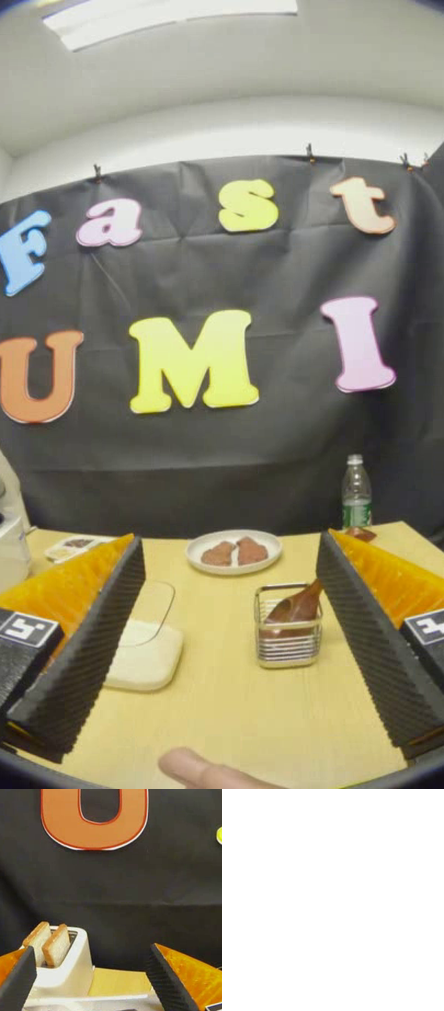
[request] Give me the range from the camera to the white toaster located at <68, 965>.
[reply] 40 centimetres
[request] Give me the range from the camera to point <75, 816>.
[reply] 53 centimetres
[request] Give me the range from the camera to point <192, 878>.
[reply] 55 centimetres
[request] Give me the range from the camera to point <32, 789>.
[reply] 52 centimetres
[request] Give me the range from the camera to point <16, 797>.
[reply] 52 centimetres
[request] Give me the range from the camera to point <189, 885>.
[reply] 55 centimetres
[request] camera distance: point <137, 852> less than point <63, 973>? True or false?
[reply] false
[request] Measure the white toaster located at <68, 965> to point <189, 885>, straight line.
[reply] 34 centimetres
